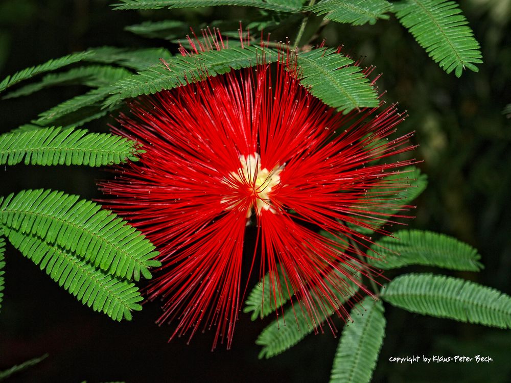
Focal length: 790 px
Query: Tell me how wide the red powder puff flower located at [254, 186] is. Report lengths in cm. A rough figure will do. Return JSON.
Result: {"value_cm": 7}
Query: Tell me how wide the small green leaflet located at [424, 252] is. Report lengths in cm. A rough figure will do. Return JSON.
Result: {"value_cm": 1}
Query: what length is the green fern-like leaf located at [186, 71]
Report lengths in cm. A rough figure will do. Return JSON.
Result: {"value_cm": 4}
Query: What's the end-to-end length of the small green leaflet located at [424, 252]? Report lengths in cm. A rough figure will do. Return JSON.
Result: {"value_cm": 3}
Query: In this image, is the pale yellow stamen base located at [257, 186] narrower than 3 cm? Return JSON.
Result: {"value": true}
